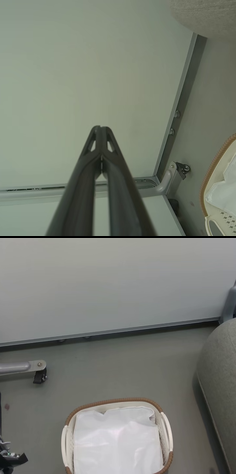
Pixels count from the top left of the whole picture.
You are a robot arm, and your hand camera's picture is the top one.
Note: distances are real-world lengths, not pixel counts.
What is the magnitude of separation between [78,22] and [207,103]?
1.826ft

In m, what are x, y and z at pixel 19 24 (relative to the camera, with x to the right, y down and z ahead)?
(-0.314, -0.303, 0.468)

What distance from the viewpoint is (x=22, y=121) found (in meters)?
0.62

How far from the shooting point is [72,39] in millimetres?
527

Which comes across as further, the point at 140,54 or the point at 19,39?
the point at 140,54

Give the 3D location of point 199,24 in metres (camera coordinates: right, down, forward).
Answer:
(0.129, -0.147, 0.264)

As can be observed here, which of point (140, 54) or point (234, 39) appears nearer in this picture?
point (234, 39)

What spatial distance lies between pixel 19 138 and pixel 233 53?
864mm

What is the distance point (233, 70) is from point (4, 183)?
1118mm

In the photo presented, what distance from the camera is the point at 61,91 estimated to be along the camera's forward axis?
1.991 ft

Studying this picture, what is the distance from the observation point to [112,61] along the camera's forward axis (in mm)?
593

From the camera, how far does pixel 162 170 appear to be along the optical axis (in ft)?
3.27

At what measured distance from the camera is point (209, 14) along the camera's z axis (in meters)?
0.22

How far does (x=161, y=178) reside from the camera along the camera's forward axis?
0.99 metres

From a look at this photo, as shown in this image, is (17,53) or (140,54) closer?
(17,53)

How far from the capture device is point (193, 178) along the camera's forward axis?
75.1cm

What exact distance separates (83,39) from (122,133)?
0.44m
